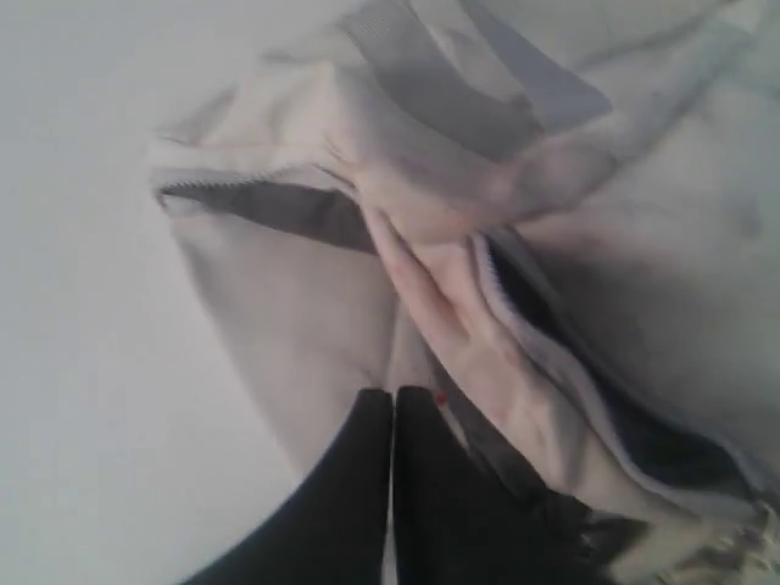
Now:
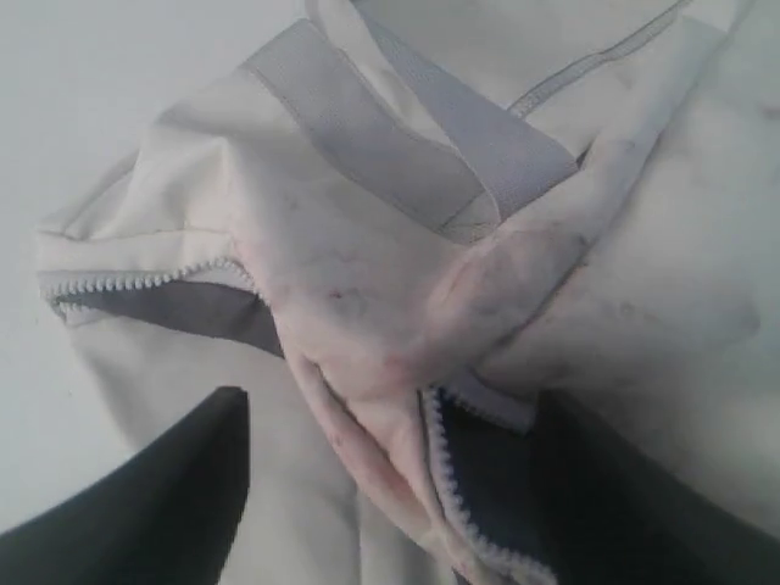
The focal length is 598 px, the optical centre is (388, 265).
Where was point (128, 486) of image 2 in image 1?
on the gripper
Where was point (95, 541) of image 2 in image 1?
on the gripper
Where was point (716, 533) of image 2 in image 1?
on the gripper
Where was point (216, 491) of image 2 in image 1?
on the gripper
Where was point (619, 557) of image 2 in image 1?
on the gripper
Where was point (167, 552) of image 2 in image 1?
on the gripper
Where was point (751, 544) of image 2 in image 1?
on the gripper
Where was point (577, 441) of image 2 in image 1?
on the gripper
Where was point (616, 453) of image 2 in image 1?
on the gripper
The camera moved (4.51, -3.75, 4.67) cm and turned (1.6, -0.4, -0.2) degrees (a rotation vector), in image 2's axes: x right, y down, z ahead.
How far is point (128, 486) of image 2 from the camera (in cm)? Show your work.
In image 1: it moves with the camera, so can't triangulate
Estimated depth ≈ 7.8 cm
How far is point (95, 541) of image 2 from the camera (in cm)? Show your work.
In image 1: it moves with the camera, so can't triangulate
Estimated depth ≈ 6.5 cm
